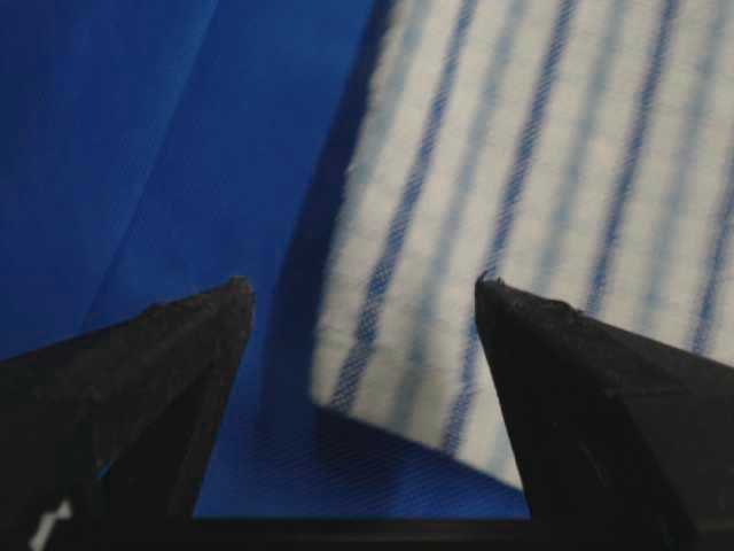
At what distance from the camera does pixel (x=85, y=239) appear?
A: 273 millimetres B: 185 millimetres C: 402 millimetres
B: 185 millimetres
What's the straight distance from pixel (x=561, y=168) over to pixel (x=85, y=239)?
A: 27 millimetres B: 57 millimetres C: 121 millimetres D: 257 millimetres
C: 121 millimetres
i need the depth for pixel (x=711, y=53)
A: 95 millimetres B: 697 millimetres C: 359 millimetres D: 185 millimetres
D: 185 millimetres
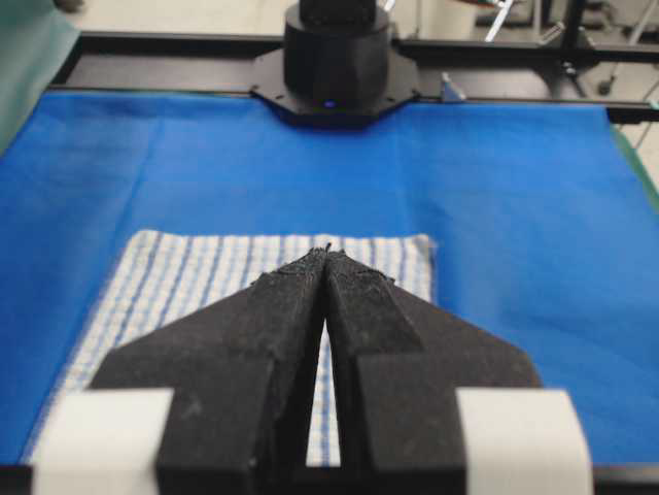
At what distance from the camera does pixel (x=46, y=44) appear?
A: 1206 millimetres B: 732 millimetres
B: 732 millimetres
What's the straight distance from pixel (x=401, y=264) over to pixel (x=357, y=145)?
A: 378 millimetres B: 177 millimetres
B: 177 millimetres
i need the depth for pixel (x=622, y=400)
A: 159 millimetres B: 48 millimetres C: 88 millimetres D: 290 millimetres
C: 88 millimetres
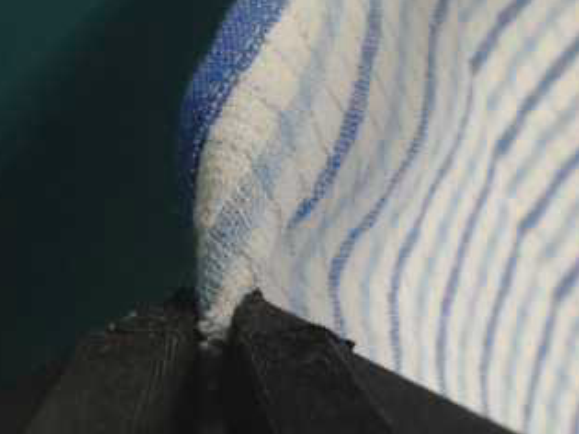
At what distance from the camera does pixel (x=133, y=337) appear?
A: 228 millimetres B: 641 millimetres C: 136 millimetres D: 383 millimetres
C: 136 millimetres
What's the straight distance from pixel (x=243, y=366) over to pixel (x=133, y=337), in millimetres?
15 millimetres
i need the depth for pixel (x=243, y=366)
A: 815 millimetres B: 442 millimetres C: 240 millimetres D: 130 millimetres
D: 130 millimetres
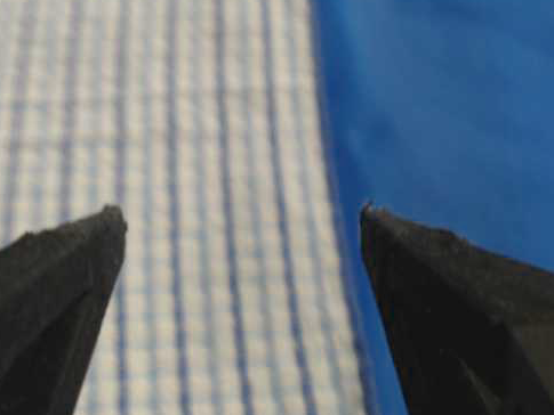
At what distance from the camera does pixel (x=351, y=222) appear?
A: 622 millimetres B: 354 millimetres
B: 354 millimetres
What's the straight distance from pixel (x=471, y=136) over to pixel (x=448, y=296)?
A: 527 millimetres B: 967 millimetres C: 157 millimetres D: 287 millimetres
D: 287 millimetres
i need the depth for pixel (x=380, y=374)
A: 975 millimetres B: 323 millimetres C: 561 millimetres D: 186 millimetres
B: 323 millimetres
